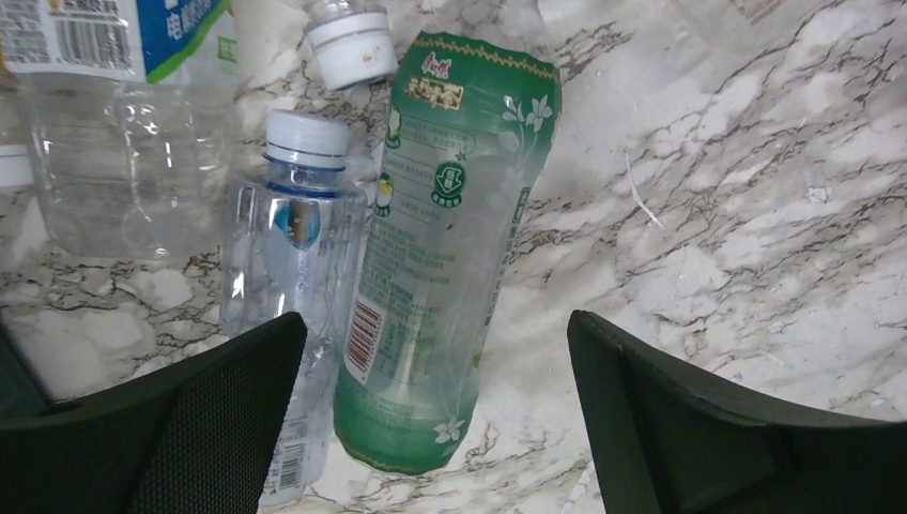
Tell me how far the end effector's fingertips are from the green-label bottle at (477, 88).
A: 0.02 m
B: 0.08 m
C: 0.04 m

B

